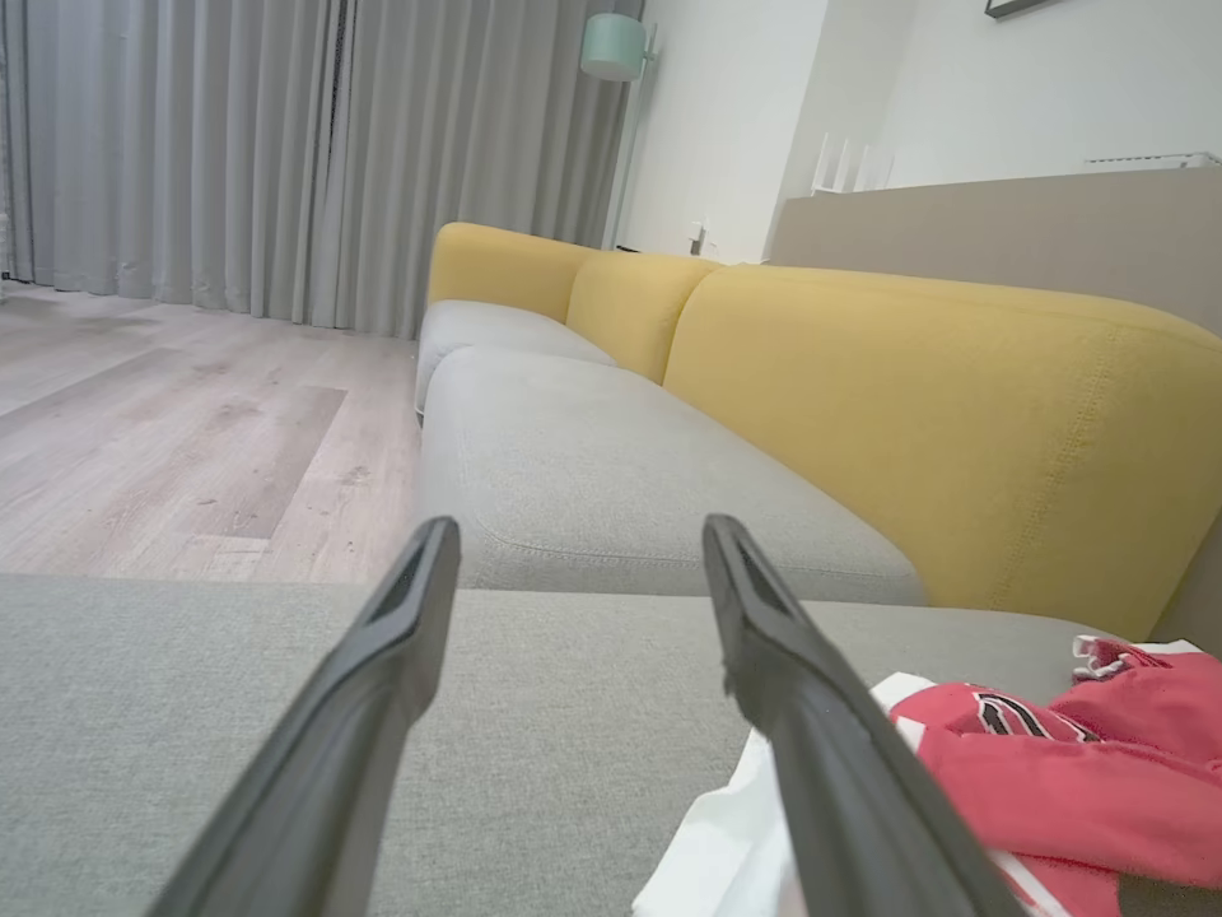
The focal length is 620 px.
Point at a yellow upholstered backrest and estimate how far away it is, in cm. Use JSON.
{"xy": [1010, 418], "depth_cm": 70.6}
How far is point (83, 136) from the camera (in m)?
2.783
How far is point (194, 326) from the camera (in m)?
2.695
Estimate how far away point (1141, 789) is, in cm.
22.9
